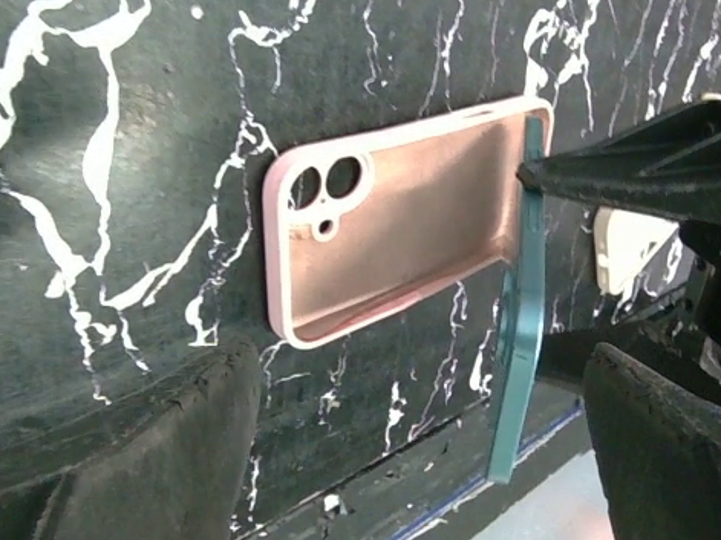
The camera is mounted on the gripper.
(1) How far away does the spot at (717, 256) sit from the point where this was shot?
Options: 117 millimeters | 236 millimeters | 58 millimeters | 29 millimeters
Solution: 236 millimeters
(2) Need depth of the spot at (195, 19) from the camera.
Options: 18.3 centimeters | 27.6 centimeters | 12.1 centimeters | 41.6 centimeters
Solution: 18.3 centimeters
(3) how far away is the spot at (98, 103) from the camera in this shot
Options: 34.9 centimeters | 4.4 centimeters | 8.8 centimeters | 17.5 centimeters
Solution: 17.5 centimeters
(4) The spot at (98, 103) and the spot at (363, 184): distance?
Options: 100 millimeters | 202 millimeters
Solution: 100 millimeters
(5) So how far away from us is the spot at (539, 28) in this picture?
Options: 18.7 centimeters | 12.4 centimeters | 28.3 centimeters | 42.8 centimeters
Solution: 28.3 centimeters
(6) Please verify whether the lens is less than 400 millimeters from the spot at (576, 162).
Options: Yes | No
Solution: Yes
